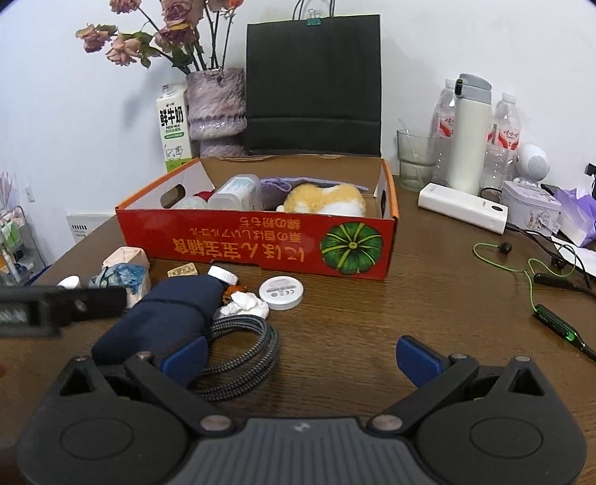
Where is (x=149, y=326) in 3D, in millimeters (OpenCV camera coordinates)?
(-103, 57, 178)

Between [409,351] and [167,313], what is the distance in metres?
0.165

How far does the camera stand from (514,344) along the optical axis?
196 mm

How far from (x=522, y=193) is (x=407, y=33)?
0.381 meters

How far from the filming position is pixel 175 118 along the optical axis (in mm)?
570

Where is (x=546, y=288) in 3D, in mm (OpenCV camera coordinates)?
(303, 47, 255)

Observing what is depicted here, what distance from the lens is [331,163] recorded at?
0.455m

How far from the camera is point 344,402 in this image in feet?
0.568

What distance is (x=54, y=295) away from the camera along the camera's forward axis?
9.7cm

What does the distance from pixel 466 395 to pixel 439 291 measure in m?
0.217

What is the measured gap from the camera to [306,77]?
465 mm

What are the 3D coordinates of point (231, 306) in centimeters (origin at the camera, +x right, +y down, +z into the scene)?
(-5.6, 5.3, 23.9)

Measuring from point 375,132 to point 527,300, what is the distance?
359 mm

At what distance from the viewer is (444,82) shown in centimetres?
48.2

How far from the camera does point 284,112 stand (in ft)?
1.659

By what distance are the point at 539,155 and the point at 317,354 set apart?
591mm

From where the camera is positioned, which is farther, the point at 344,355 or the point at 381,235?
the point at 381,235

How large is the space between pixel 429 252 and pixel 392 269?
0.068m

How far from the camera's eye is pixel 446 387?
64mm

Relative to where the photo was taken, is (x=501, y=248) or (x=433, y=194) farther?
(x=433, y=194)

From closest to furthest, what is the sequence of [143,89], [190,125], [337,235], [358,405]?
[358,405]
[337,235]
[190,125]
[143,89]

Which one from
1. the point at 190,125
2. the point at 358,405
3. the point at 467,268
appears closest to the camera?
the point at 358,405

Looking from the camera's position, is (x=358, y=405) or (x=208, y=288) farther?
(x=208, y=288)
